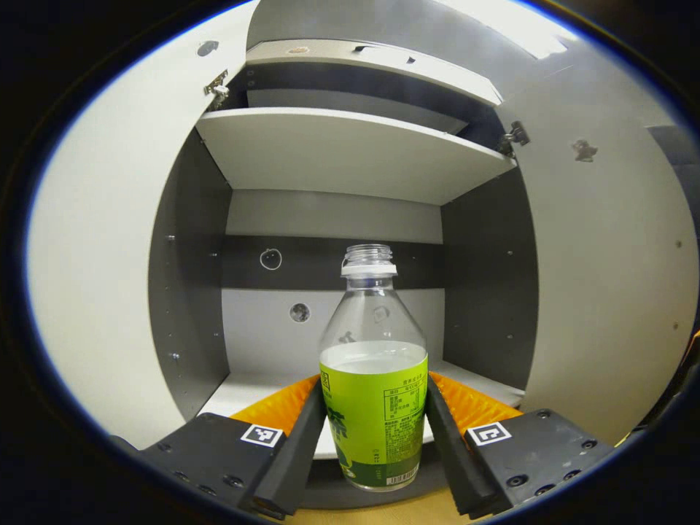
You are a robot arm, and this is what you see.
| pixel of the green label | x=375, y=415 |
